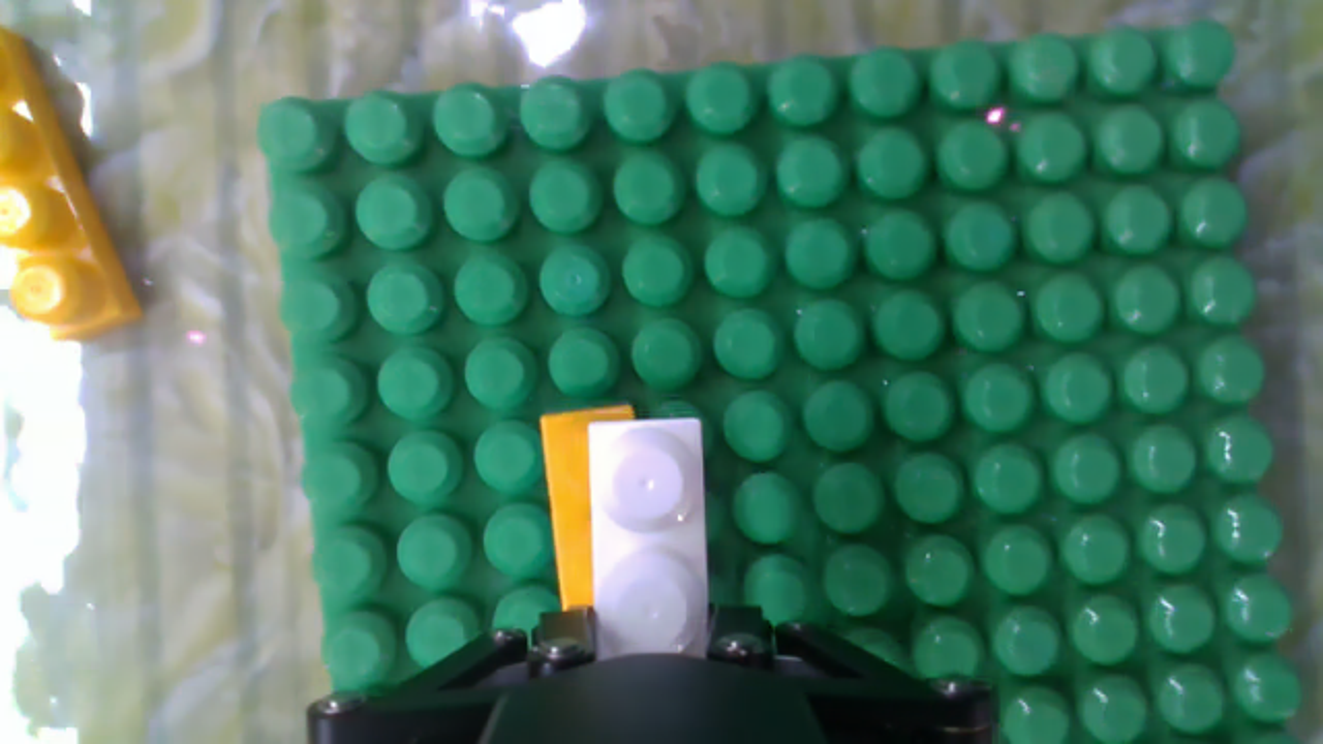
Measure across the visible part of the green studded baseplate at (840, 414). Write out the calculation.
True size ≈ 36.8 cm
Edge pixels: (307, 460), (1261, 378)
Size in the image = √((1261 − 307)² + (460 − 378)²) = 958 px
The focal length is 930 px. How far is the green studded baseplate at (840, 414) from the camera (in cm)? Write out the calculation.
Distance = focal length × true size ÷ size in the image = 930 × 36.8 ÷ 958 = 35.7 cm
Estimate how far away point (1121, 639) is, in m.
0.361
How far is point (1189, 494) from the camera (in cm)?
37.1
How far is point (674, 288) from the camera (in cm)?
35.2
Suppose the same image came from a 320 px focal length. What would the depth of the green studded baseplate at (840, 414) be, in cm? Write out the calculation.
Distance = focal length × true size ÷ size in the image = 320 × 36.8 ÷ 958 = 12.3 cm
